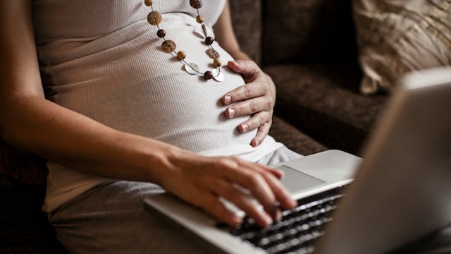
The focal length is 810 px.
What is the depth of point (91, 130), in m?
1.027
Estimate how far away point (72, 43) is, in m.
1.162
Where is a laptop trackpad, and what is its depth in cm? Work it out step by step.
Position in the image: (297, 179)
Edges: (275, 168), (324, 183)
Size in the image = √((324 - 275)² + (183 - 168)²) = 51 px
True size ≈ 6.5 cm
Distance = focal length × true size / size in the image = 810 × 6.5 / 51 = 103.2 cm
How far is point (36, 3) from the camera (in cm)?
115.3
